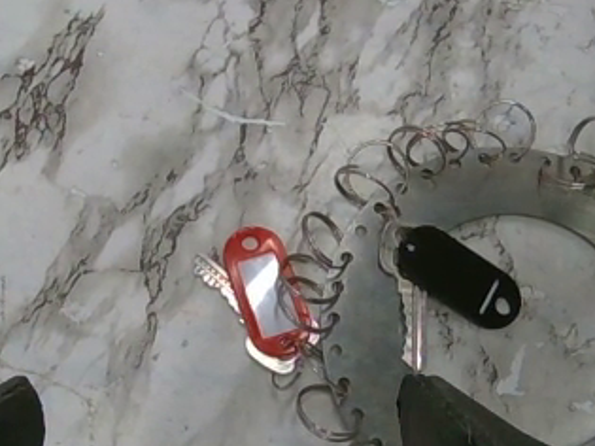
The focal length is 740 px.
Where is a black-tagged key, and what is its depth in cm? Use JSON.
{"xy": [461, 280], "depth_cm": 25.7}
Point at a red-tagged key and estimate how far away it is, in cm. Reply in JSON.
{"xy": [272, 308], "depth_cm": 26.0}
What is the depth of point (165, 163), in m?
0.28
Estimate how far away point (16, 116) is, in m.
0.28
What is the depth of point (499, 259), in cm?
26.6
